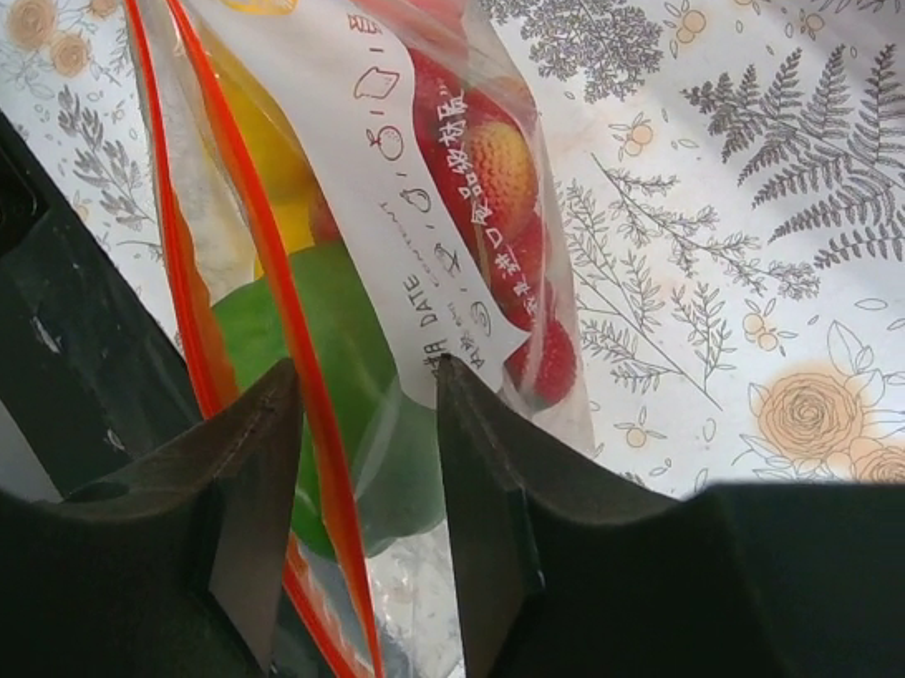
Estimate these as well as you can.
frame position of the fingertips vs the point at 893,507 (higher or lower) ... higher
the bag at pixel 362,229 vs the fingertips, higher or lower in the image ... higher
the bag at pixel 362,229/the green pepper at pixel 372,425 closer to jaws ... green pepper
